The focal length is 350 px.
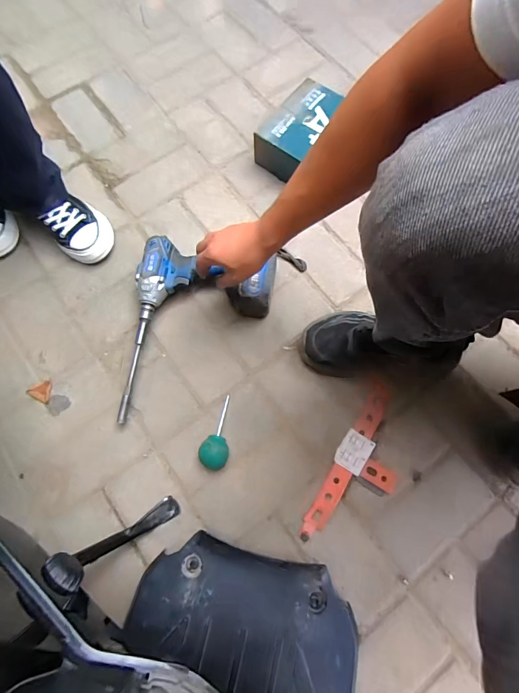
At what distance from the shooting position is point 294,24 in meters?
0.840

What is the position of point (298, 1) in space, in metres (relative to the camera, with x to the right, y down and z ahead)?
(0.095, -0.847, 0.867)

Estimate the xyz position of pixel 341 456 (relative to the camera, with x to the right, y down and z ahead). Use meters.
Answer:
(0.130, 0.174, 0.556)

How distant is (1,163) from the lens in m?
0.503

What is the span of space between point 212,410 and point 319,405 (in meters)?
0.184

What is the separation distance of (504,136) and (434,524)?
1.832 ft

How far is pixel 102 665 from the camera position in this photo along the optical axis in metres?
0.283

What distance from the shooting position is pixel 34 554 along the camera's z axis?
34.9cm

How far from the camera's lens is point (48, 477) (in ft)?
1.884

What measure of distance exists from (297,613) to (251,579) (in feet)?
0.246

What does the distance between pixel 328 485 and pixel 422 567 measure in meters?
0.183

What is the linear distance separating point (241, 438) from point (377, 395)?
0.237m

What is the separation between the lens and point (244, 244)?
1.494 ft

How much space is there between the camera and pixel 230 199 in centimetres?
71.8

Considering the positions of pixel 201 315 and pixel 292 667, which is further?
pixel 201 315

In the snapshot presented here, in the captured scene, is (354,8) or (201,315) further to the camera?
(354,8)

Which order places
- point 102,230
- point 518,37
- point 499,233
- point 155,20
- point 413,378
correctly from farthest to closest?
point 155,20, point 102,230, point 413,378, point 518,37, point 499,233

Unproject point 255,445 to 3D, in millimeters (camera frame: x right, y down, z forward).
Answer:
(-7, 165, 588)

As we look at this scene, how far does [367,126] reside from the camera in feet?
1.028

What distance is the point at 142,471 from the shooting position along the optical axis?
57.1 centimetres

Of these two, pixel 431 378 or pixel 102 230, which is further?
pixel 102 230

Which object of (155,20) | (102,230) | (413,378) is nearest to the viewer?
(413,378)

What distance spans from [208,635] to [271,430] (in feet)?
0.934
